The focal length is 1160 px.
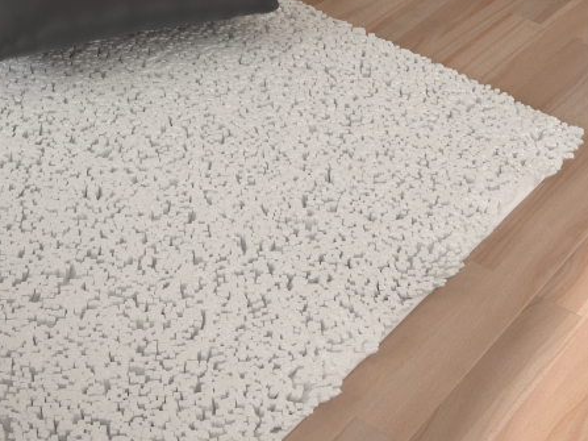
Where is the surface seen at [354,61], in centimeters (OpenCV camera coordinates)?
(13, -33, 240)

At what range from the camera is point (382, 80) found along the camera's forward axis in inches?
92.6

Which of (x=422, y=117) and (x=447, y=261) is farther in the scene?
(x=422, y=117)

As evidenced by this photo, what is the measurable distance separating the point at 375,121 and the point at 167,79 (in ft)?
1.38

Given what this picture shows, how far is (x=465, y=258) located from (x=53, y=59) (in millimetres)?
924

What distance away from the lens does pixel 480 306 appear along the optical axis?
191 centimetres

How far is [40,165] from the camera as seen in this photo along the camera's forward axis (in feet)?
6.84

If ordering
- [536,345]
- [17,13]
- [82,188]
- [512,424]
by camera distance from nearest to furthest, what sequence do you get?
[512,424], [536,345], [82,188], [17,13]

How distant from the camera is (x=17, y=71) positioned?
230 centimetres

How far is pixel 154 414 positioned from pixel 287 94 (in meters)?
0.84

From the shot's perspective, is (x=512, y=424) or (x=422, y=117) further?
(x=422, y=117)

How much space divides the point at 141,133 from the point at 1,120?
0.83 feet

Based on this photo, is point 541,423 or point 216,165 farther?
point 216,165

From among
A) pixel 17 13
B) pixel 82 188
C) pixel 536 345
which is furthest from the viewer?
pixel 17 13

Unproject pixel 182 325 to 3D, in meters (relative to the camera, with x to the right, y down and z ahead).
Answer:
(-0.17, 0.16, 1.78)

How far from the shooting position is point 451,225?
2.01 meters

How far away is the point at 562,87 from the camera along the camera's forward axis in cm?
245

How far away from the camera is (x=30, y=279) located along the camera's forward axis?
185 cm

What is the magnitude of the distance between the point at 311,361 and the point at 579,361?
433 millimetres

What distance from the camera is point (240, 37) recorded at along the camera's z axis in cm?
244

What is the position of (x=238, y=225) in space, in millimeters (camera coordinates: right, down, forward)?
(-92, 8, 1970)

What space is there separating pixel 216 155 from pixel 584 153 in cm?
73

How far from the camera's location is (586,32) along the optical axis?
264cm
